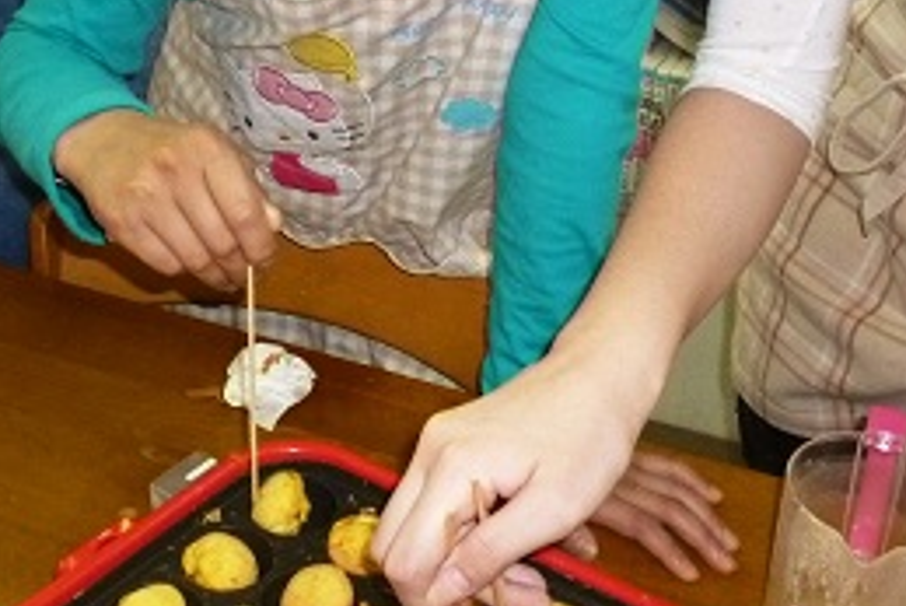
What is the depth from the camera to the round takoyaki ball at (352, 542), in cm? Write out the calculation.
Edge pixels: (360, 510), (359, 576)
True size across the line of sight ≈ 3.5 cm
Size in pixels = √((360 - 359)² + (576 - 510)²) = 66 px
Focal length ≈ 1600 px
Depth = focal length · true size / size in pixels = 1600 · 3.5 / 66 = 84.8 cm
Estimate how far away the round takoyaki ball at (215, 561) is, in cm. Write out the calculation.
Edge pixels: (180, 563), (257, 563)
True size across the line of sight ≈ 4.0 cm
Size in pixels = 257 - 180 = 77 px
Depth = focal length · true size / size in pixels = 1600 · 4.0 / 77 = 83.1 cm
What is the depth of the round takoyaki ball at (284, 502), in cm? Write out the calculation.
Edge pixels: (281, 469), (281, 536)
True size across the line of sight ≈ 3.6 cm
Size in pixels = 536 - 469 = 67 px
Depth = focal length · true size / size in pixels = 1600 · 3.6 / 67 = 86.0 cm
